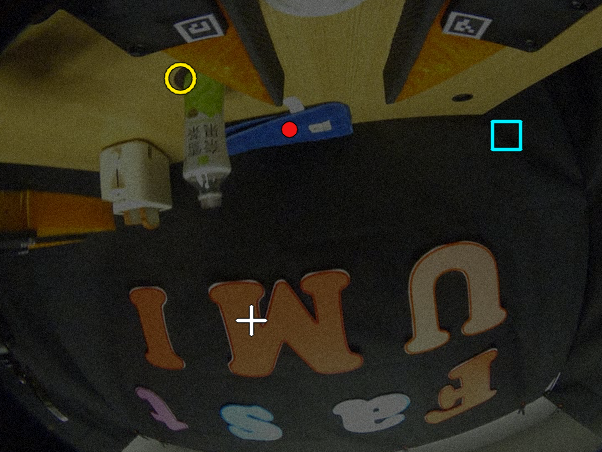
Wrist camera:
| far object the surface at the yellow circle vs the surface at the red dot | The surface at the red dot |
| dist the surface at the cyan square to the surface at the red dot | 0.640 m |
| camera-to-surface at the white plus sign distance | 0.641 m |
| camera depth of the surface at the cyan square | 0.576 m |
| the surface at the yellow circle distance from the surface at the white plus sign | 0.615 m |
